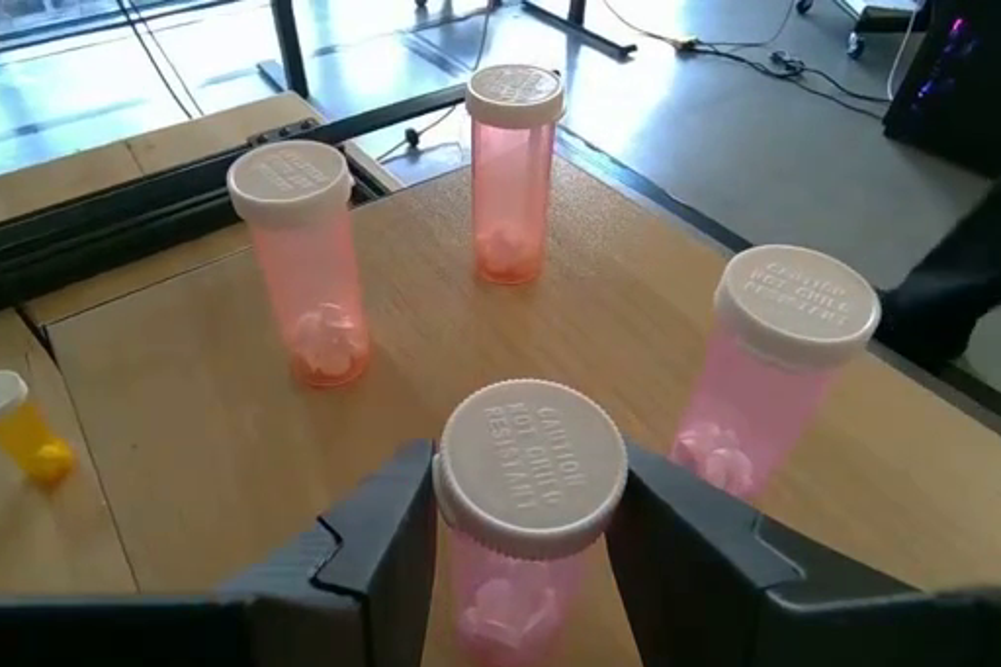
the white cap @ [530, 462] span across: 0.026m
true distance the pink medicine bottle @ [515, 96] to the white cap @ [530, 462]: 0.115m
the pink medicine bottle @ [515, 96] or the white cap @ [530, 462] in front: the white cap
